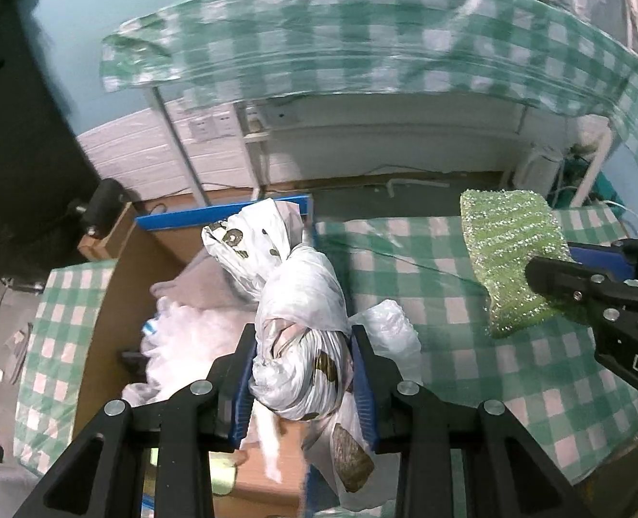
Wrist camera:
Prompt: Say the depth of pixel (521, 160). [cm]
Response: 74.0cm

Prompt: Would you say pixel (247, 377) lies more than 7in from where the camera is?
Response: no

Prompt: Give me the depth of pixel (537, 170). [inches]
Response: 28.2in

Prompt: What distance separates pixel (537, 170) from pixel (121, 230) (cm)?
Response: 144.0cm

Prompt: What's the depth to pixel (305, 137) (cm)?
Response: 85.1cm

